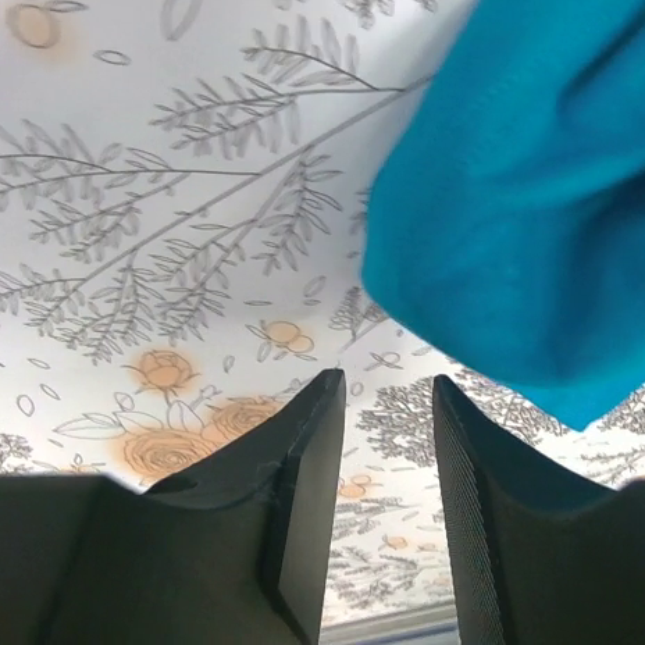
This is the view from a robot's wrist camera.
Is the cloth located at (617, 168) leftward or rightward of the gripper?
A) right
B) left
A)
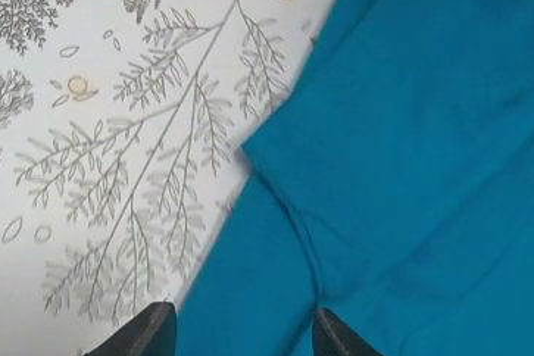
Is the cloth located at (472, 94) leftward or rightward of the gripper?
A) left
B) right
B)
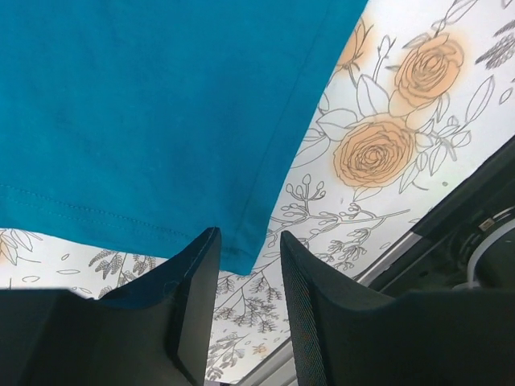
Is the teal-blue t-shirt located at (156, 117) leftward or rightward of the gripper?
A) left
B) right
A)
